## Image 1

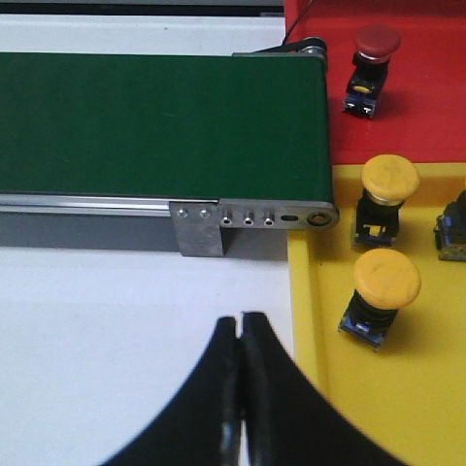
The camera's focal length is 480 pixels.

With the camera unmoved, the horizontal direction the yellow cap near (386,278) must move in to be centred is left.
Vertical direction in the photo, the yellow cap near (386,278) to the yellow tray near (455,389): down.
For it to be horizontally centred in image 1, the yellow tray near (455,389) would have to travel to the left.
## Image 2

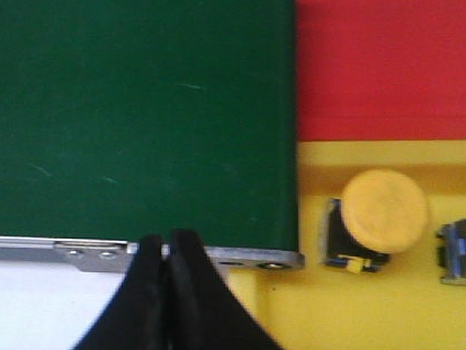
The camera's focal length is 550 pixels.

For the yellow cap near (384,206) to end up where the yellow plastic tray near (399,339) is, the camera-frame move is 1.0 inches to the right, 3.0 inches down and 1.9 inches forward.
